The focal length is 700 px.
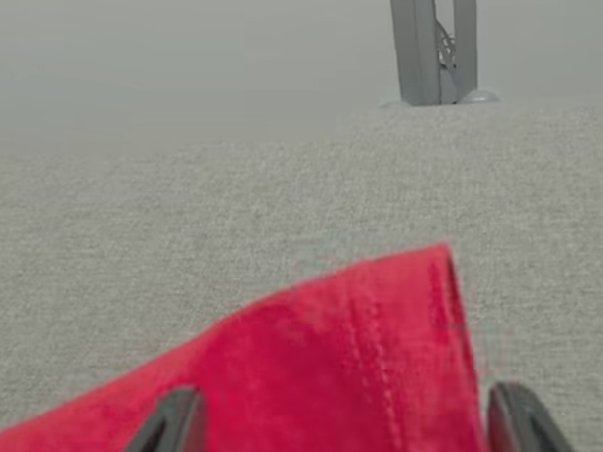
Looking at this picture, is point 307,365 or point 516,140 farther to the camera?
point 516,140

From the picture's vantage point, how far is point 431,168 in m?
0.268

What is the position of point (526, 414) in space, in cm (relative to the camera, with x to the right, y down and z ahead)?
(3.1, 2.6, 9.4)

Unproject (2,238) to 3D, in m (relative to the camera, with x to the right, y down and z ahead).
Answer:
(-0.115, 0.006, 0.279)

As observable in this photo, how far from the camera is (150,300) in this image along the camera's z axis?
0.223m

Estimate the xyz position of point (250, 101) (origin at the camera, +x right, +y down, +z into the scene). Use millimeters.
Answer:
(-46, -107, 656)

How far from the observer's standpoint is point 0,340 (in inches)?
8.67

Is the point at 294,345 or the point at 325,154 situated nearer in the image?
the point at 294,345

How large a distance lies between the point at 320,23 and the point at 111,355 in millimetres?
456

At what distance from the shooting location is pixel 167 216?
0.270 metres

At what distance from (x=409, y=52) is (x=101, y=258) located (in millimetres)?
420

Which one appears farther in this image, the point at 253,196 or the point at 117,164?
the point at 117,164

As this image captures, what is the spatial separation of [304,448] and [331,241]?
12.5 cm

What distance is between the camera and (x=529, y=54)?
1.946 feet

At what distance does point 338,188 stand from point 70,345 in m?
0.110

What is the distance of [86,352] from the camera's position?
20.6 cm

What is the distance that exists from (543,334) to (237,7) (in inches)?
19.31

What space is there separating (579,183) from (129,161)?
0.631 ft

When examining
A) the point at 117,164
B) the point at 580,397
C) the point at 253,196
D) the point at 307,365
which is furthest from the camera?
the point at 117,164

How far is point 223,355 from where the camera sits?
0.122m

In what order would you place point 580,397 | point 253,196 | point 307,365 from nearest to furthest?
point 307,365 < point 580,397 < point 253,196

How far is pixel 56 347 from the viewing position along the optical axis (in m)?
0.211

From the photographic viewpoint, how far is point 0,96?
27.77 inches
